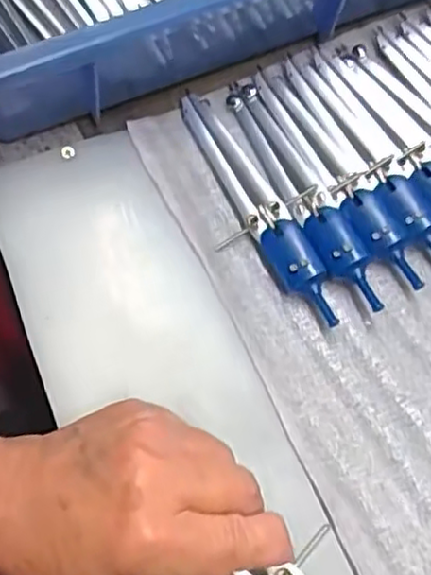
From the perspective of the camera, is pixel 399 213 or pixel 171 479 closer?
pixel 171 479

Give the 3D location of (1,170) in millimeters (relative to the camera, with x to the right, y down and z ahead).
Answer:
(-114, -62, 351)

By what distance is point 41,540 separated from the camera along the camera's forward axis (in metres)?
0.249

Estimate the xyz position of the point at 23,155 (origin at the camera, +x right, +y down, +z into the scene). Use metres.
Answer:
(-0.106, -0.073, 0.362)

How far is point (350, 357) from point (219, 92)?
165mm

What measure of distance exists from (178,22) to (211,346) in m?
0.156

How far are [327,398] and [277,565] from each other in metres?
0.085

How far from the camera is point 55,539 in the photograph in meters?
0.247

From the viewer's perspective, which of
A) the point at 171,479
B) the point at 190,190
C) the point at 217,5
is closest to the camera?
the point at 171,479

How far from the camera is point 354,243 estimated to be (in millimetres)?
341

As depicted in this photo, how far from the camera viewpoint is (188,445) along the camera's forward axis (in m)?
0.270

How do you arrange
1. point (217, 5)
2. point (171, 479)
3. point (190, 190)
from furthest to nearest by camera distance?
point (190, 190)
point (217, 5)
point (171, 479)

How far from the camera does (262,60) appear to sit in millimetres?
397

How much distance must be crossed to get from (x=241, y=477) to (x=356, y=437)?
0.243 feet

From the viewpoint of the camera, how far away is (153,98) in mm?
380

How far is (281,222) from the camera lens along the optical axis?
34.4 centimetres

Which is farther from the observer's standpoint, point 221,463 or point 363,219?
point 363,219

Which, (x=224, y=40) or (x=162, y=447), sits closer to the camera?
(x=162, y=447)

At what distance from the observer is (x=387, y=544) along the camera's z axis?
310 mm

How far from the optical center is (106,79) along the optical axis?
346mm

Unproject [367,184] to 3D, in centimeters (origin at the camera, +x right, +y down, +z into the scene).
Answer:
(8.0, -5.5, 36.0)

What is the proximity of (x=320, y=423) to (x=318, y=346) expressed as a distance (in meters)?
0.037
